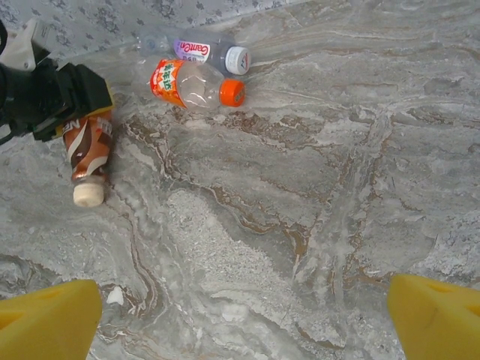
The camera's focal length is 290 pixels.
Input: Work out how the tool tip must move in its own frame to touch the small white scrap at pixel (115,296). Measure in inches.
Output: 5.2 left; 6.7 down; 6.1 forward
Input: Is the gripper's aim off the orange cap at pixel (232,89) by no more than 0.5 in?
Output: Nope.
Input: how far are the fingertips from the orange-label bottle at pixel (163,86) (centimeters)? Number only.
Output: 31.5
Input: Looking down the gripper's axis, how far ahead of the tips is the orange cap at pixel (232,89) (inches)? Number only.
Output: 10.8
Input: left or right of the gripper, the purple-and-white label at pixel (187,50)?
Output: left
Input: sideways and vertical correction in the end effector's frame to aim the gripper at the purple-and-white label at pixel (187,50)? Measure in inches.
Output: 2.6 left; 2.5 up
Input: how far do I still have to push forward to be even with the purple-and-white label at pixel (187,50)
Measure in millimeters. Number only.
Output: 336
